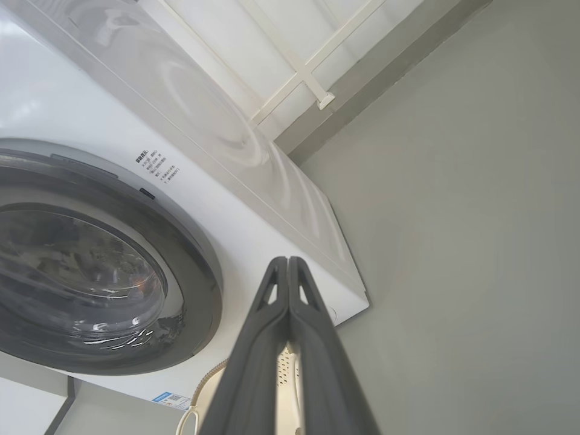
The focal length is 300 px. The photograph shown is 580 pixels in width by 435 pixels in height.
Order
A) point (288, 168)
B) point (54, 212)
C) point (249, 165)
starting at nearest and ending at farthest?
1. point (54, 212)
2. point (249, 165)
3. point (288, 168)

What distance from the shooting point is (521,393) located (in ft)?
1.184

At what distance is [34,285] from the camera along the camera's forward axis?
0.463 meters

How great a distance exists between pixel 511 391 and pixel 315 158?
2.814 ft

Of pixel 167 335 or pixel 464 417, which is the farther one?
pixel 167 335

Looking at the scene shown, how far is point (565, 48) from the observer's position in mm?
606

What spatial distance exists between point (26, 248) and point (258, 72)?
0.867 meters

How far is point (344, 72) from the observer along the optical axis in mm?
1133

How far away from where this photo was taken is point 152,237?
0.357 metres

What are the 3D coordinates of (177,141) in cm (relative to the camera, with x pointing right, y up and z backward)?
(-13.8, 9.3, -35.2)

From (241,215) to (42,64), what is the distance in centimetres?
26.8

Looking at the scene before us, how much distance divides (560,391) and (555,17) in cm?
80.3

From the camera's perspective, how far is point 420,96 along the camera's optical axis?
34.00 inches

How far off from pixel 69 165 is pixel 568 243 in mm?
648

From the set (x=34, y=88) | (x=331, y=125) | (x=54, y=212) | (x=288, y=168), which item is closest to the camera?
(x=34, y=88)

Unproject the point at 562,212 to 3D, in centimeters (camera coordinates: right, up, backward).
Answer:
(40.4, 0.7, -44.4)

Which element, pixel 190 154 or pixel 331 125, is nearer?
pixel 190 154

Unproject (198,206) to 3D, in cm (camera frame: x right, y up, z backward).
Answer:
(-12.4, 1.4, -38.8)

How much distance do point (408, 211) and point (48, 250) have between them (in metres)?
0.662

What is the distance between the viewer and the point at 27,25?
0.844 feet

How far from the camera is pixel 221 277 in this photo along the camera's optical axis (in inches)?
17.37

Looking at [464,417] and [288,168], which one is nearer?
[464,417]

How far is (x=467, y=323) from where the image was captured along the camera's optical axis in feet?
1.471
